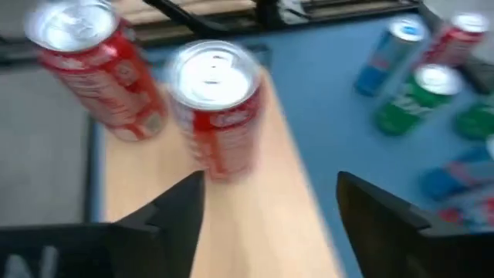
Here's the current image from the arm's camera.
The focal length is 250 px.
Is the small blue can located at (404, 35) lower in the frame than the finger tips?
no
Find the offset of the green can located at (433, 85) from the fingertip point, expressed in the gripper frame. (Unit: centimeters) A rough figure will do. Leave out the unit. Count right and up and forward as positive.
24, 1, 25
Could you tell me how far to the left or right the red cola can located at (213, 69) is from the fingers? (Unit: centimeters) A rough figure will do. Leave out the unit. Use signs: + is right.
-3
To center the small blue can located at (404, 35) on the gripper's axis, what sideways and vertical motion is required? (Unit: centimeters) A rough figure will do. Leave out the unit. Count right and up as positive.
22, 7
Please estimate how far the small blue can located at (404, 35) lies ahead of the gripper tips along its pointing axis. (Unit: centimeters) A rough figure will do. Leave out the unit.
31
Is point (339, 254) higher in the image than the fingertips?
no
